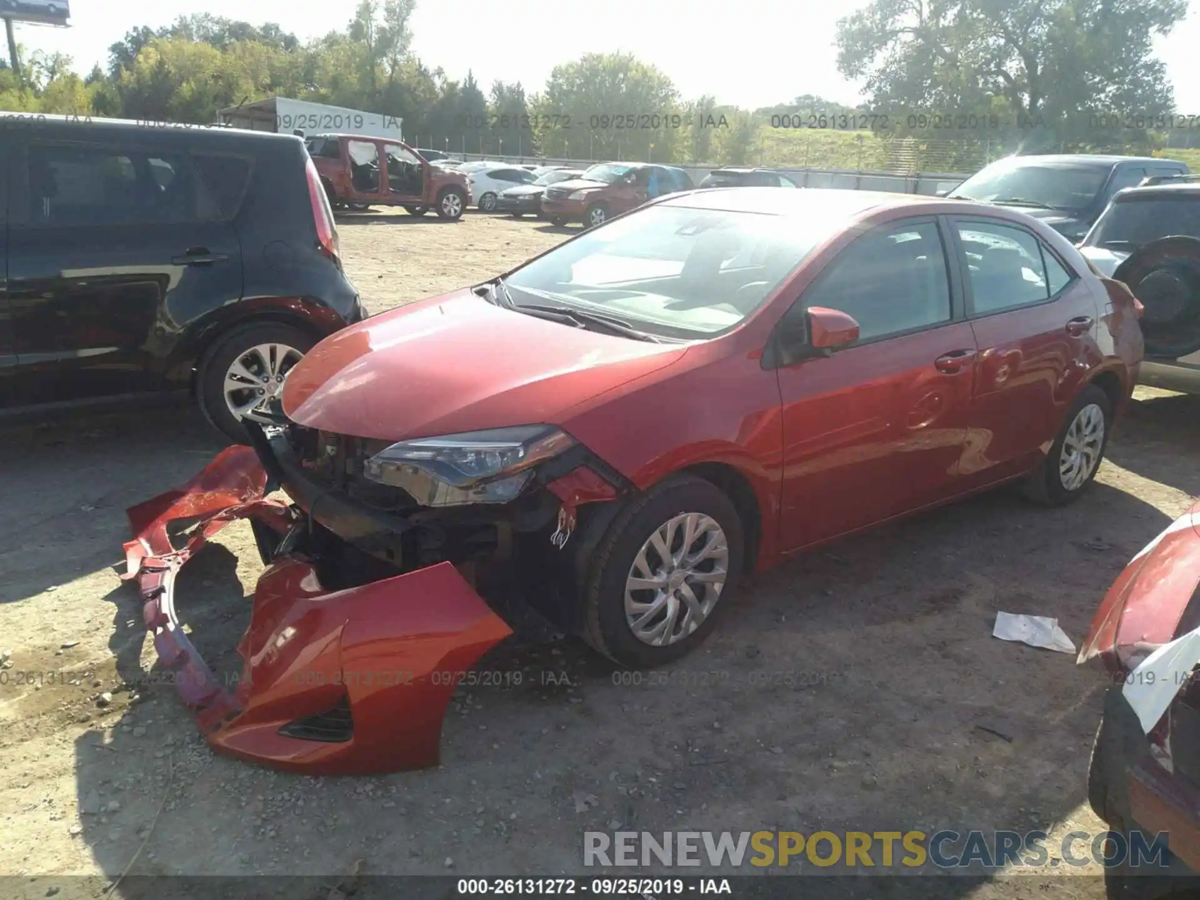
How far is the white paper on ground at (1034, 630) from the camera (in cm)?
393.8
